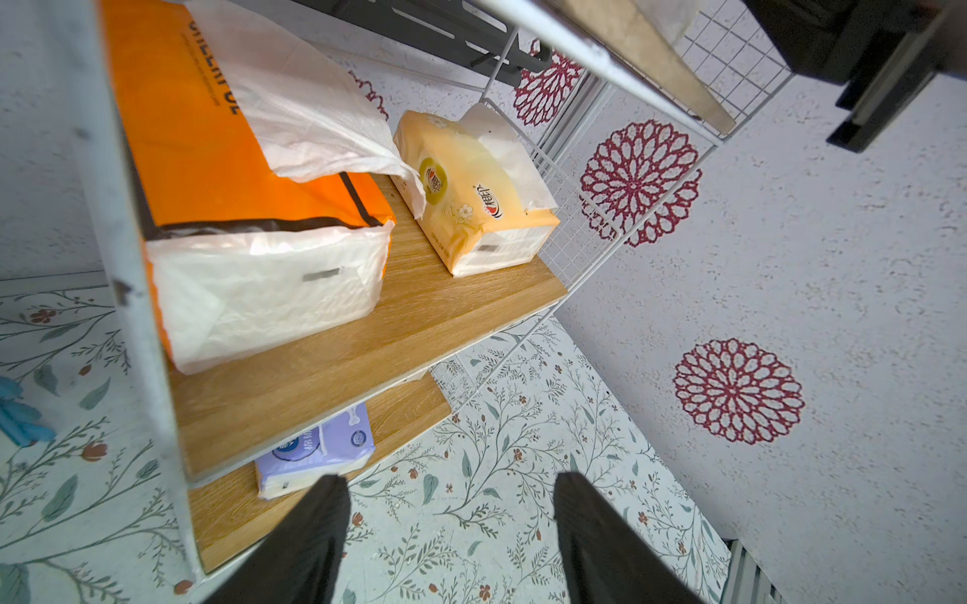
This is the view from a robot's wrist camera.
Operator: In pixel coordinates, is x of the yellow-orange tissue pack at pixel (488, 221) minus x of the purple tissue pack at pixel (334, 449) positive or negative?
Robot: positive
Operator: With x set to the purple tissue pack at pixel (334, 449)'s center column, would img[:, :x] contain the yellow-orange tissue pack at pixel (488, 221)'s center?
Robot: no
Operator: Picture a shutter sliding down over the image from the top. Which gets covered first: the yellow-orange tissue pack at pixel (488, 221) or the purple tissue pack at pixel (334, 449)?
Robot: the yellow-orange tissue pack
